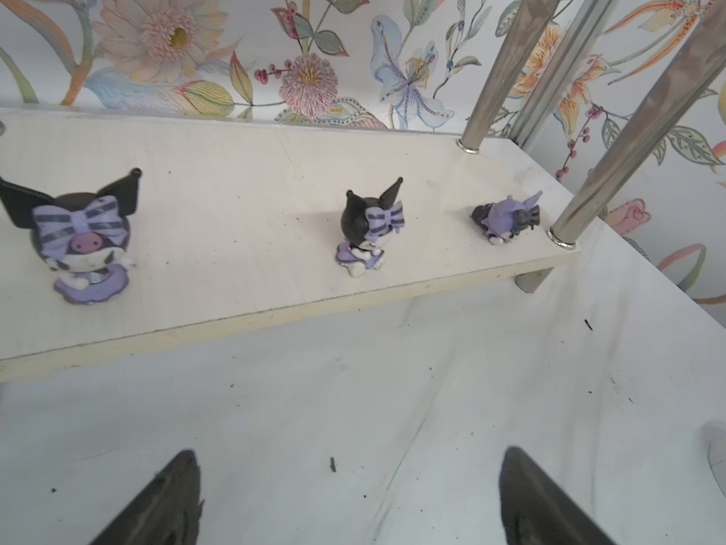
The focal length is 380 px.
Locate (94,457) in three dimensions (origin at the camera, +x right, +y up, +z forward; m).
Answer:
(-0.145, -0.093, 0.208)

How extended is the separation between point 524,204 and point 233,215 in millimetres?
241

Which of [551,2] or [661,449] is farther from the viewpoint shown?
[551,2]

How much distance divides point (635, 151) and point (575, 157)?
450mm

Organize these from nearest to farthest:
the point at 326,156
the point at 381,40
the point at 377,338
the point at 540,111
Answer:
the point at 377,338 → the point at 326,156 → the point at 381,40 → the point at 540,111

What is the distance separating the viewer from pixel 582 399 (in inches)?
13.88

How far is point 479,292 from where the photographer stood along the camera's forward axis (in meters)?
0.405

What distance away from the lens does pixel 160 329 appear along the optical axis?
196 millimetres

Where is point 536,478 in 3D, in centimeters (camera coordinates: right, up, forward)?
(3.6, -4.0, 8.3)

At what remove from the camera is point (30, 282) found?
18.9 centimetres

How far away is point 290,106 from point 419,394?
0.431m

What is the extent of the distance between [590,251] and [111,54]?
641mm

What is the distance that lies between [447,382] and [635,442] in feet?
0.563

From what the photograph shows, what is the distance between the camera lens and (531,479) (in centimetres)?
8.4

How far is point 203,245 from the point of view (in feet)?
0.794

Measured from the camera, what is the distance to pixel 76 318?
185mm

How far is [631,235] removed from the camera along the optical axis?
2.164 ft

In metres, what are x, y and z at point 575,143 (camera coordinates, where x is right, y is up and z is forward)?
(0.396, 0.226, 0.720)

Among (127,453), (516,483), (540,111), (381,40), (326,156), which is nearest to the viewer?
(516,483)

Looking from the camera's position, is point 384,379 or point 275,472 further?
point 384,379

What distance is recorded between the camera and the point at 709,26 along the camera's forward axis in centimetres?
27.1

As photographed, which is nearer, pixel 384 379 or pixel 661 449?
pixel 384 379

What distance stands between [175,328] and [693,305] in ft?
2.064
